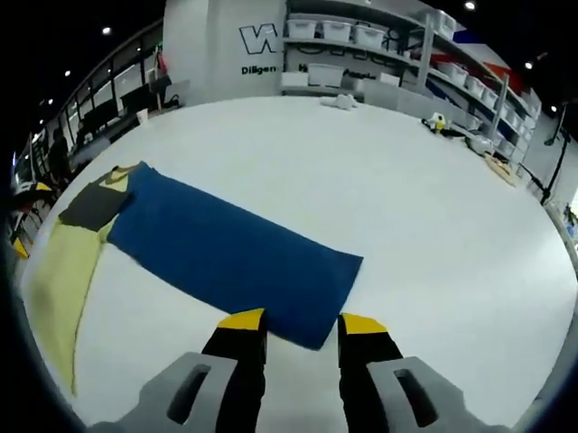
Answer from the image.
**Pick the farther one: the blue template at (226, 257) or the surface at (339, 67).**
the surface at (339, 67)

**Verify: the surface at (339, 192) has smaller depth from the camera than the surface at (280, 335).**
nope

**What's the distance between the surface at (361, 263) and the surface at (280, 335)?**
9.4 cm

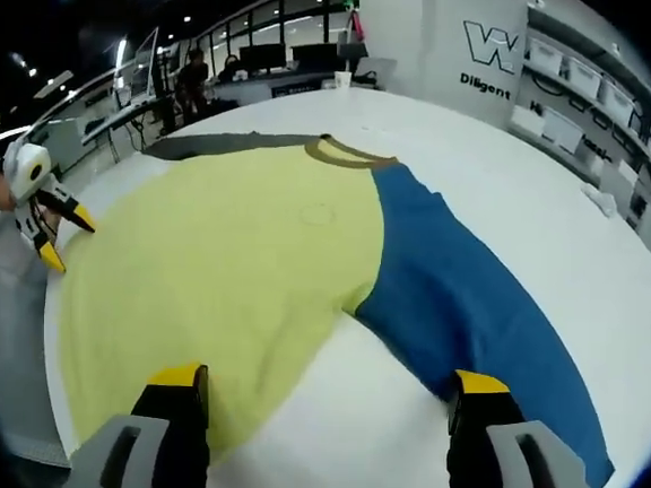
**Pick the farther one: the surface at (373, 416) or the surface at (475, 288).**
the surface at (475, 288)

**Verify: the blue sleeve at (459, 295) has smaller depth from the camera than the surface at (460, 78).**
yep

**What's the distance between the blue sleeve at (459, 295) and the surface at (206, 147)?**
44.1 cm

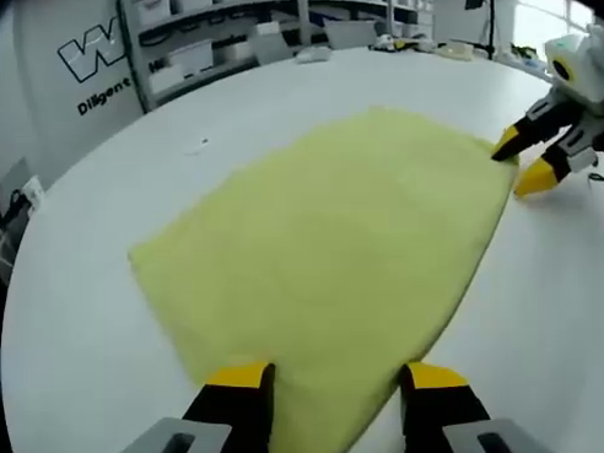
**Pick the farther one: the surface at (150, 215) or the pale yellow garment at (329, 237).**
the surface at (150, 215)

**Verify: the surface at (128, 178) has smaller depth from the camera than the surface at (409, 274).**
nope

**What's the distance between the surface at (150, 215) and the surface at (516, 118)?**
59.8 cm

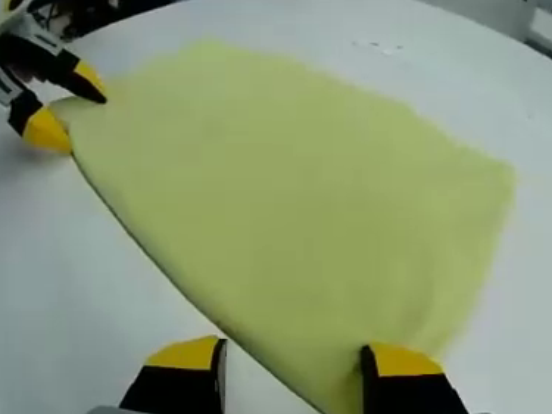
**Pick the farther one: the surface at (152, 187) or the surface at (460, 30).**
the surface at (460, 30)

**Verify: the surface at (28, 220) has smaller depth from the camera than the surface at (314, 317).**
nope

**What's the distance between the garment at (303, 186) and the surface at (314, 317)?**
7.9 cm

